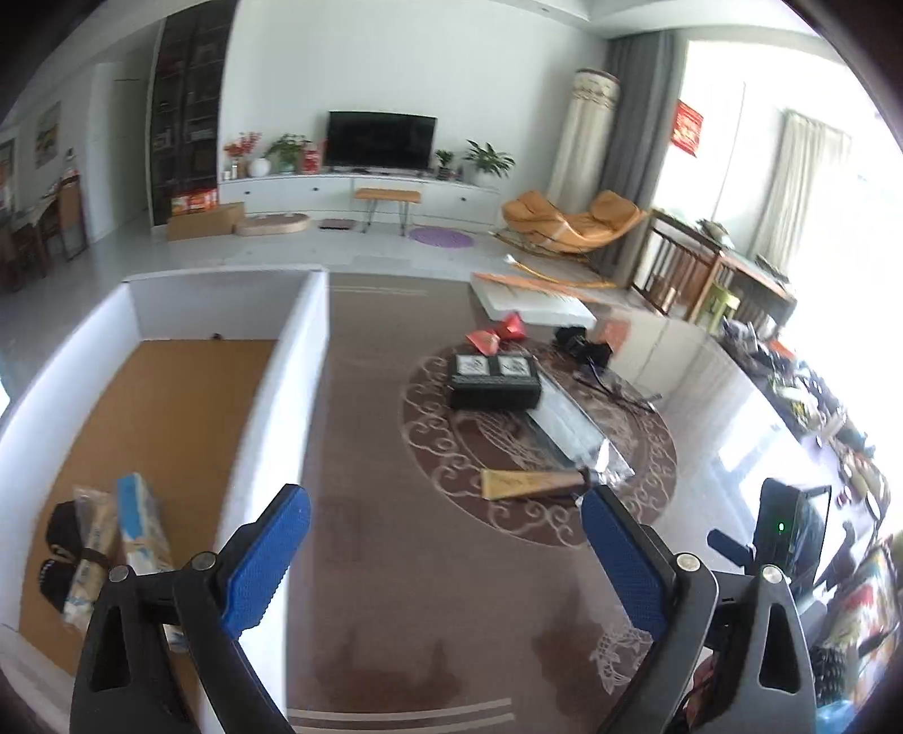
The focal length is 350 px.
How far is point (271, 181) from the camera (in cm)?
221.3
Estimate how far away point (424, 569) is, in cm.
23.7
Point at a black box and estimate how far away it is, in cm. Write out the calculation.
Position in the image: (503, 380)
Edges: (447, 382), (539, 382)
Size in pixels = 539 - 447 = 92 px
Physical size ≈ 9.7 cm
Depth = focal length × physical size / size in pixels = 350 × 9.7 / 92 = 36.9 cm
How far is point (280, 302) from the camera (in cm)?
36.2
